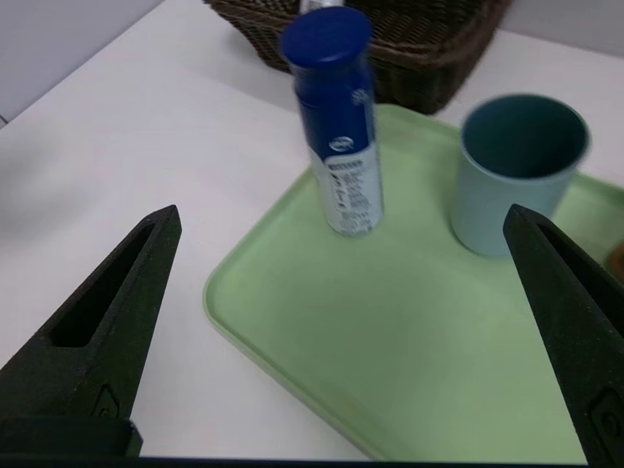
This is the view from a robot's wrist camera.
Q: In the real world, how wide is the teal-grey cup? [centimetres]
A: 7 cm
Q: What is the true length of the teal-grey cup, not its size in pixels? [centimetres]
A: 11 cm
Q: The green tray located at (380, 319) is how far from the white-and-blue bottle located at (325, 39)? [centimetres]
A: 20 cm
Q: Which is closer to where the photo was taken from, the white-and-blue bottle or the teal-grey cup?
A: the white-and-blue bottle
